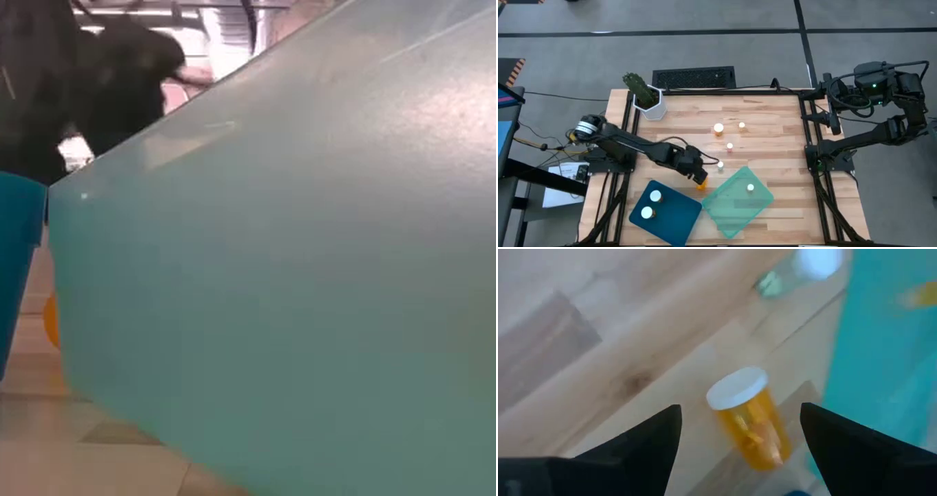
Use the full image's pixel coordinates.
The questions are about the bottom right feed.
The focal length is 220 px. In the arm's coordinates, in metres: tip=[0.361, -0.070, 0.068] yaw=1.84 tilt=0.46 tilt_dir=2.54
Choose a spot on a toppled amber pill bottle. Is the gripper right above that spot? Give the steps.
Toppled amber pill bottle: at (750, 418)
Going straight down, the gripper lands at: (699, 393)
Offset right in the picture ≈ 0.024 m
Offset up in the picture ≈ -0.014 m
Picture right, in the arm's axes = (cos(yaw), sin(yaw)) = (cos(1.84), sin(1.84)) = (-0.266, 0.964)
Picture up, in the arm's axes = (-sin(yaw), cos(yaw)) = (-0.964, -0.266)
Move = offset right * picture right + offset up * picture up = 0.024 * (-0.266, 0.964) + (-0.014) * (-0.964, -0.266) = (0.007, 0.027) m
Goal = tip + move = (0.361, -0.070) + (0.007, 0.027) = (0.368, -0.043) m
Distance to move = sqrt(0.007^2 + 0.027^2) = 0.028 m
Lined up (within 0.02 m)? 0.028 >= 0.02, so no
